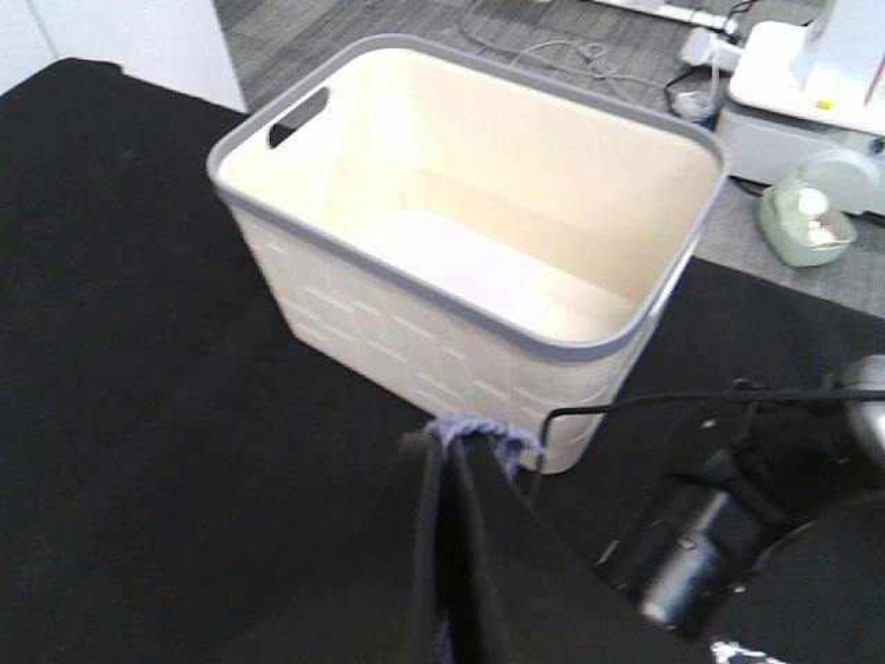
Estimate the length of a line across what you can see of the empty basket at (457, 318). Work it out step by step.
Real span ≈ 31.1 cm
Opposite edges: (397, 393), (499, 64)
Span in the image = √((499 − 397)² + (393 − 64)²) = 344 px
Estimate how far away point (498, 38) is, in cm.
234.9
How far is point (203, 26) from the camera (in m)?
1.349
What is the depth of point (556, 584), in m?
0.073
